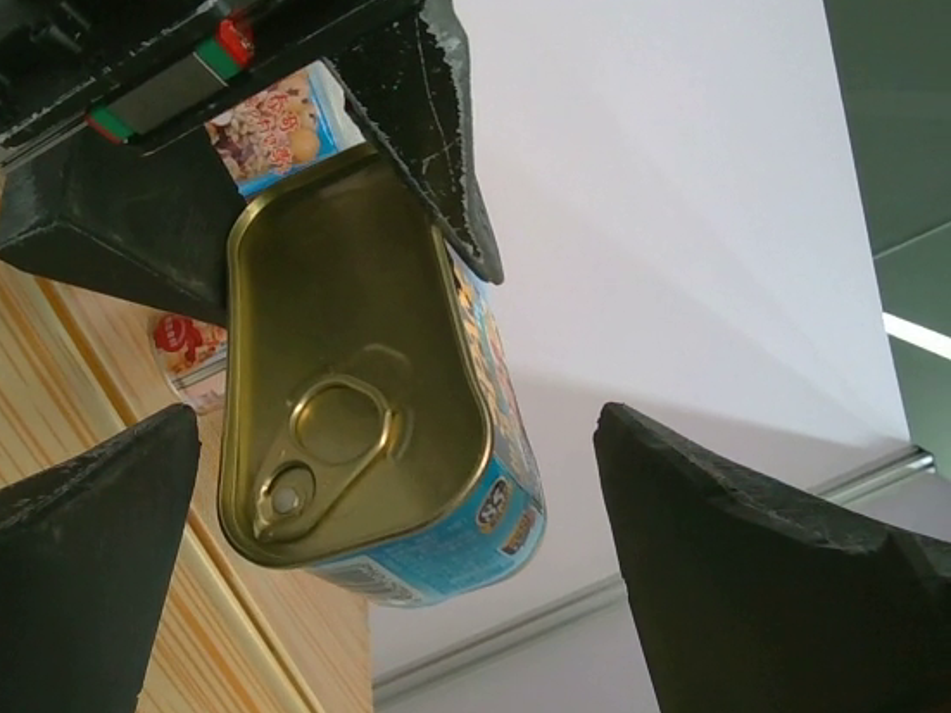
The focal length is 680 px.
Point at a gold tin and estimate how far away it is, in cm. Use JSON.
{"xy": [382, 468], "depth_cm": 11.8}
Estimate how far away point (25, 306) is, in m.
0.26
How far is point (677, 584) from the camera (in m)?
0.11
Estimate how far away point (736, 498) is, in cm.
9.1
